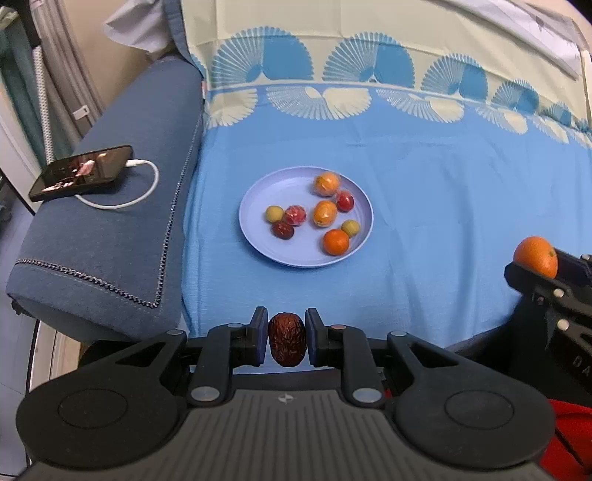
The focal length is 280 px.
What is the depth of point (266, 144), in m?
0.55
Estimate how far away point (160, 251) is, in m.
0.33
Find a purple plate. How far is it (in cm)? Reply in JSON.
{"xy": [258, 236], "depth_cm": 40.2}
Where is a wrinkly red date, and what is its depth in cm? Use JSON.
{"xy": [286, 344], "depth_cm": 12.3}
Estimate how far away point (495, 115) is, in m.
0.62
